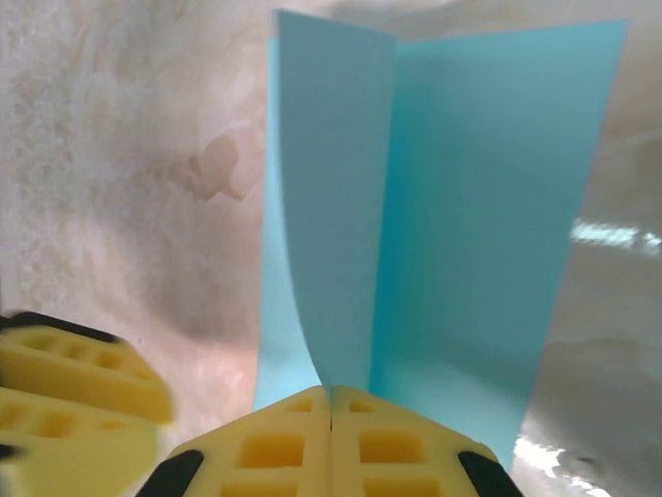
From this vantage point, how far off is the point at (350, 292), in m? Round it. The point at (350, 292) has a depth from the camera of 0.11 metres.
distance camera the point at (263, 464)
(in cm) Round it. The range from the camera to the point at (263, 464) is 7 centimetres.
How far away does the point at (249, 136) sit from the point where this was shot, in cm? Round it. In camera coordinates, the point at (249, 136) has a depth of 16 centimetres.
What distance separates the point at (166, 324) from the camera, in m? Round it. From where the picture was taken, the point at (166, 324) is about 0.22 metres away.
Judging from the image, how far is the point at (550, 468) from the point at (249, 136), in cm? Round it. A straight line from the point at (550, 468) to the point at (249, 136) would be 14 centimetres long.
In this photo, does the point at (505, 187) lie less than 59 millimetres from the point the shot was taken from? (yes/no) no
